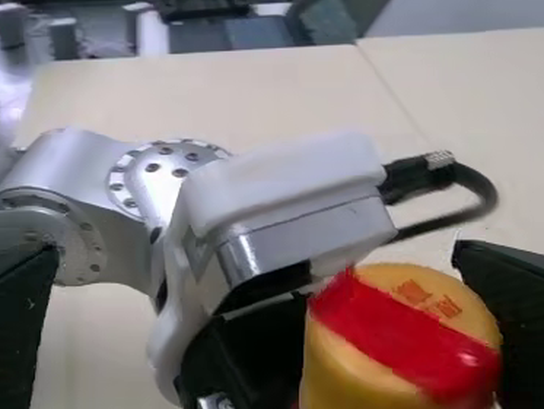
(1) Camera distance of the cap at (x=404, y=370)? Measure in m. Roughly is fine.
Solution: Close to 0.08 m.
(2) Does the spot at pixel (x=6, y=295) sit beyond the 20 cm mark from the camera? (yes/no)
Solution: no
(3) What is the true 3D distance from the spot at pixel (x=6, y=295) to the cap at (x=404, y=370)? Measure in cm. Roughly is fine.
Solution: About 6 cm, straight-line.
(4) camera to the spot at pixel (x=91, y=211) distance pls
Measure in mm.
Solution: Depth: 220 mm.
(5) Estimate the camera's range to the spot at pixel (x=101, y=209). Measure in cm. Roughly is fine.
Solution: Its depth is about 22 cm.
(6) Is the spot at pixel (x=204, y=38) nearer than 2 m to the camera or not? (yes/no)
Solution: yes
